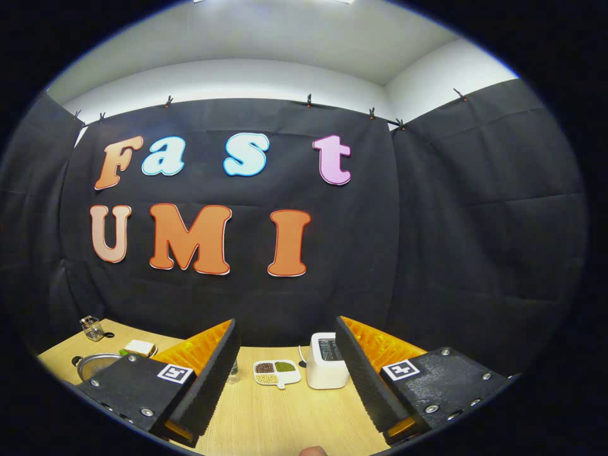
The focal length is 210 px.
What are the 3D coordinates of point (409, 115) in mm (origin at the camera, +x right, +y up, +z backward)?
(975, 1136, -1365)

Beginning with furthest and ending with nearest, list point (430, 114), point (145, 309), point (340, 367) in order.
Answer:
1. point (430, 114)
2. point (145, 309)
3. point (340, 367)

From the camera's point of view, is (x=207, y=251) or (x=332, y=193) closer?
(x=207, y=251)

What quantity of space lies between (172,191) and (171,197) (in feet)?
0.107

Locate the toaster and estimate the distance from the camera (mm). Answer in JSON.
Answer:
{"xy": [326, 369], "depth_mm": 415}

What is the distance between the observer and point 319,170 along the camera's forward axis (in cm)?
88.1

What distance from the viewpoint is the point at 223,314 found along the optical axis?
724 mm

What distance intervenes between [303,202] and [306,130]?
42.5cm

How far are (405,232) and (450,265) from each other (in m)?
0.313

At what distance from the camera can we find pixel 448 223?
27.49 inches

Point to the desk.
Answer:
[283,424]

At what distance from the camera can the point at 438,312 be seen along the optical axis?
2.028ft

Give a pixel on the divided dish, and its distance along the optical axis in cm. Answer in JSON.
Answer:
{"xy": [275, 372], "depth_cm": 51.1}

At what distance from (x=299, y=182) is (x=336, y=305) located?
64.1 centimetres

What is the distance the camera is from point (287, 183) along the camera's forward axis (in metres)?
0.830

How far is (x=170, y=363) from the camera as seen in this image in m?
0.062

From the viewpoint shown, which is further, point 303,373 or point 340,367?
point 303,373

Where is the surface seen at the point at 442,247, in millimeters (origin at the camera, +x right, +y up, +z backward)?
(587, -86, -705)

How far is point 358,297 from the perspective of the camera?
0.875m

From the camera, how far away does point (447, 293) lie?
2.025 ft
